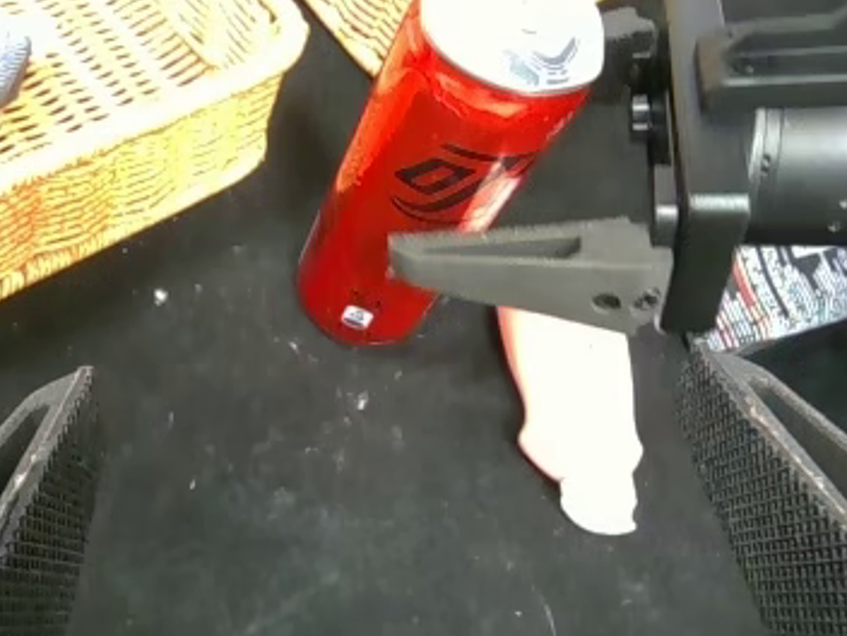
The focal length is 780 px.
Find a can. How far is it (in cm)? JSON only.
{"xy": [496, 54], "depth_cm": 20.3}
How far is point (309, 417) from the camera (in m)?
0.302
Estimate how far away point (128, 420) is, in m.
0.283
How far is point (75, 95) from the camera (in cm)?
31.7
